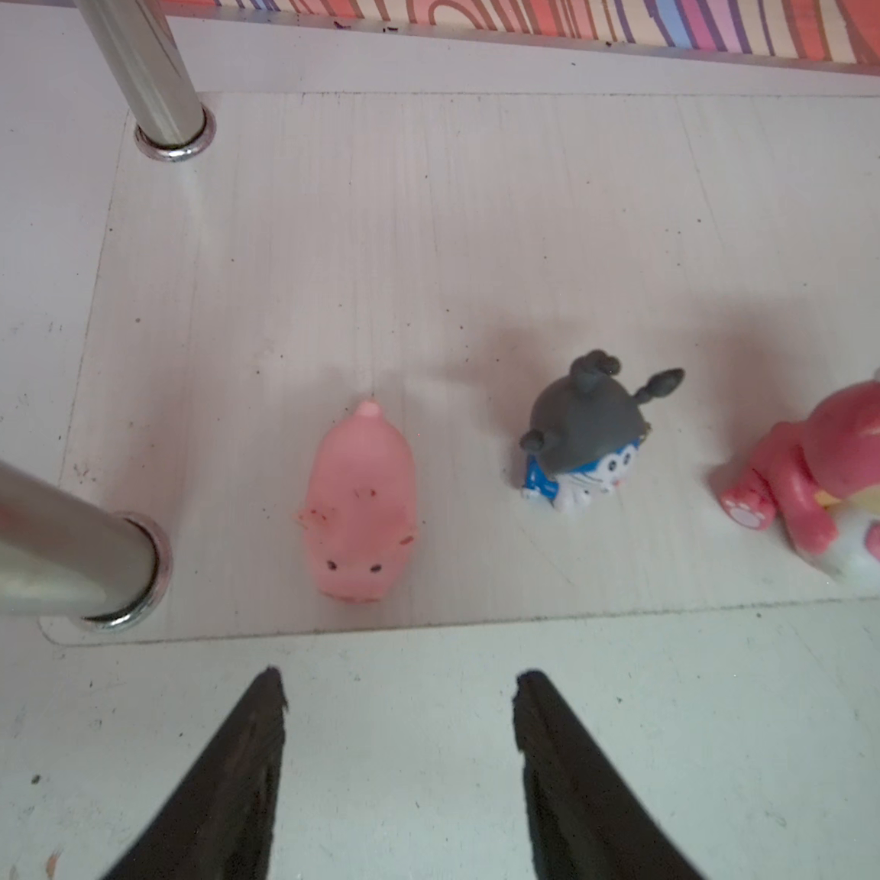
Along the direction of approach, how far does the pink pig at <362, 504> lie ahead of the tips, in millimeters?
48
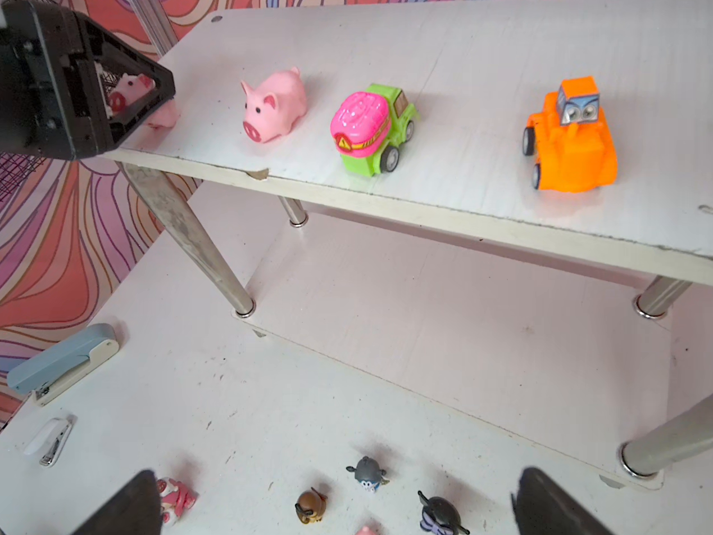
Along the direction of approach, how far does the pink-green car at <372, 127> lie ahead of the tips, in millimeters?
136
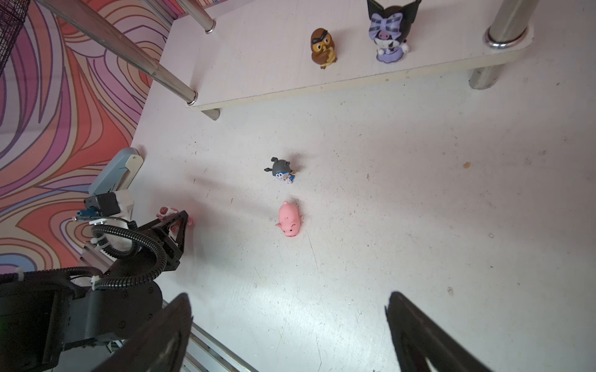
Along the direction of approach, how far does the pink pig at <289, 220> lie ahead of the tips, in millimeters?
197
